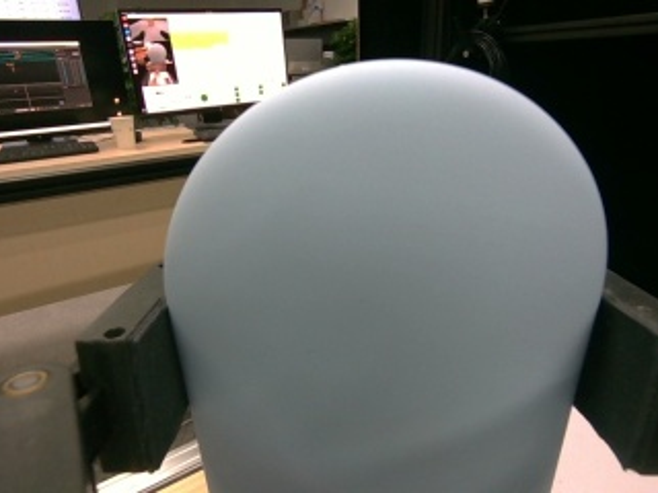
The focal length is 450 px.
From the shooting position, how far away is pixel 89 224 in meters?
1.389

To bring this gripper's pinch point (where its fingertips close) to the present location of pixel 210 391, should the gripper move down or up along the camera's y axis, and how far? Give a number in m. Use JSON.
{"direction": "down", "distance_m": 0.018}

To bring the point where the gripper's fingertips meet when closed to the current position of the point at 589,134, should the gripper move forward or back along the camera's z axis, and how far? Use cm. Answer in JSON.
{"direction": "forward", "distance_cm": 89.1}

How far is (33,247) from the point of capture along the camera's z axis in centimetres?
132.7

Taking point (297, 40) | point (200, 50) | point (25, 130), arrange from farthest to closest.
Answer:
point (297, 40), point (200, 50), point (25, 130)

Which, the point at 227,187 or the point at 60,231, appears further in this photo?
the point at 60,231

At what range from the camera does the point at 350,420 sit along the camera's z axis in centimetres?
7.2

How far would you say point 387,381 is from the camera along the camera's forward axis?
7.0 cm

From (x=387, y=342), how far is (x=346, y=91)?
39mm

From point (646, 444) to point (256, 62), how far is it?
2010mm

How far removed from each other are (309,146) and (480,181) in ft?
0.085

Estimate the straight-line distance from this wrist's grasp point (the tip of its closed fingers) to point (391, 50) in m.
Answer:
1.444

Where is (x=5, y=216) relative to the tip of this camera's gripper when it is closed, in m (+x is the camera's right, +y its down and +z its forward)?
(-0.930, -0.092, 1.156)

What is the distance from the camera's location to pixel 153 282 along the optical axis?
88 mm

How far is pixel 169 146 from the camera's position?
1.462m

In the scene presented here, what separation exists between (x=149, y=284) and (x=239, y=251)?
28mm

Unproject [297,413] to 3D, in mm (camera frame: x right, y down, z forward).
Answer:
(-5, 27, 73)

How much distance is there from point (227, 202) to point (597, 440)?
45.0cm

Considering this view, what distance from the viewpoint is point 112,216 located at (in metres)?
1.418

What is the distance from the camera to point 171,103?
173.9 cm

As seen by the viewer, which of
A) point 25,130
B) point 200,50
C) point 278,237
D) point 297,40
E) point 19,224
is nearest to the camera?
point 278,237

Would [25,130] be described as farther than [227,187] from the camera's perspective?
Yes

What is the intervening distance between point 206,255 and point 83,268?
60.75 inches

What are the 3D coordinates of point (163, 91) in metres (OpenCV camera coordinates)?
(-0.633, -0.594, 1.710)

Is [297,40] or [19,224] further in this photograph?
[297,40]

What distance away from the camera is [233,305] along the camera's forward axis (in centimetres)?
7.1

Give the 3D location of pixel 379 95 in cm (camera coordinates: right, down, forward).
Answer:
(0.8, -2.3, 6.7)
